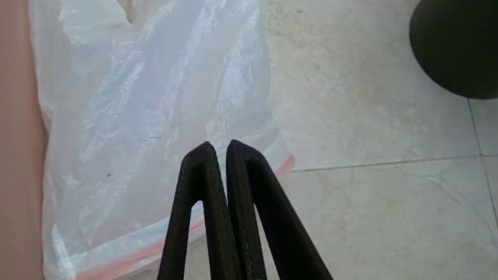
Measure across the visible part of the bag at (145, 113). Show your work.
Actual size ≈ 27.0 cm
Opposite edges: (43, 118), (269, 107)
Size in the image = √((269 − 43)² + (118 − 107)²) = 226 px
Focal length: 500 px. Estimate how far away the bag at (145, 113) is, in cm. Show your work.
Distance from the camera = focal length × actual size ÷ size in the image = 500 × 27.0 ÷ 226 = 59.7 cm
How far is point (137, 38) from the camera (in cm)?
58.4
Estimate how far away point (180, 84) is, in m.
0.586
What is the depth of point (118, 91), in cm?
57.7
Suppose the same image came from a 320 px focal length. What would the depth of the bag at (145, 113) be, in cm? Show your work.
Distance from the camera = focal length × actual size ÷ size in the image = 320 × 27.0 ÷ 226 = 38.2 cm
